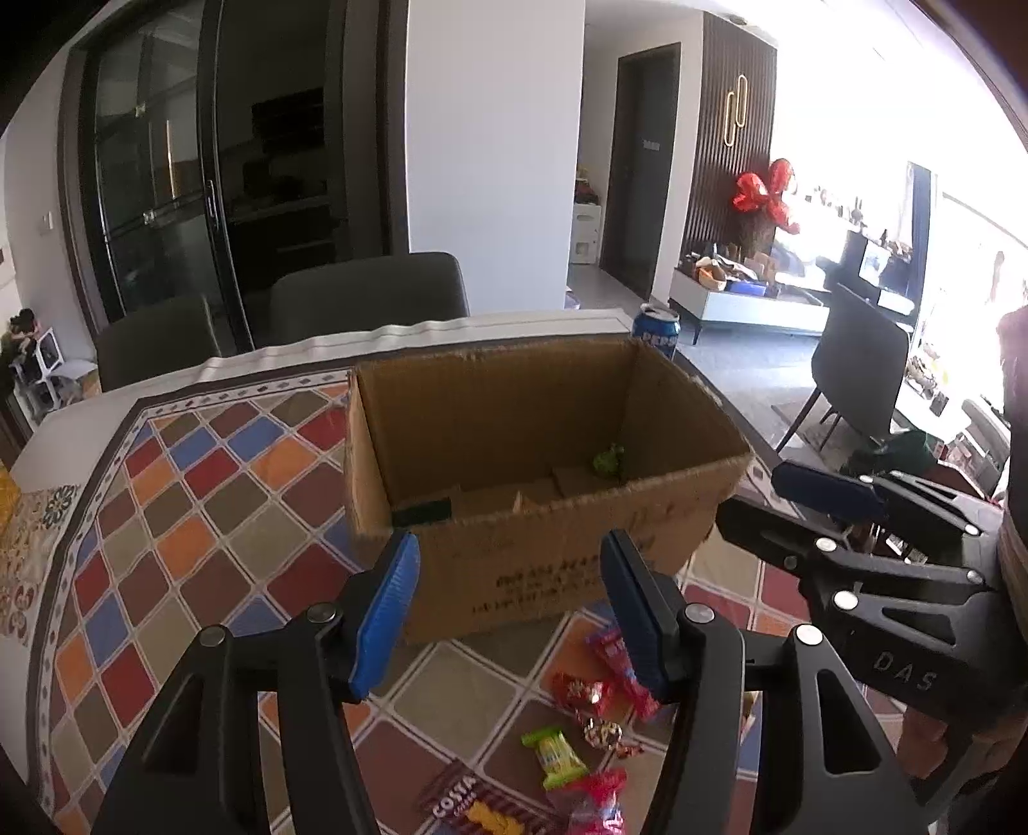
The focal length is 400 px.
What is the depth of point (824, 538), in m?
0.09
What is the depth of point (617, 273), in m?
3.26
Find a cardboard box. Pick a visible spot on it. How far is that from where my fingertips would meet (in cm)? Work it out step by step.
Where the fingertips would meet: pixel (508, 539), depth: about 13.1 cm
Cardboard box: pixel (487, 439), depth: about 32.9 cm
Ahead = object depth - fingertip depth = 32.9 - 13.1 = 19.8 cm
Right of the fingertips: about -1.8 cm
Down from the fingertips: about -3.3 cm
Distance = sqrt(ahead^2 + right^2 + down^2) = sqrt(19.8^2 + (-1.8)^2 + (-3.3)^2) = 20.2 cm
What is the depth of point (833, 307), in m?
0.95
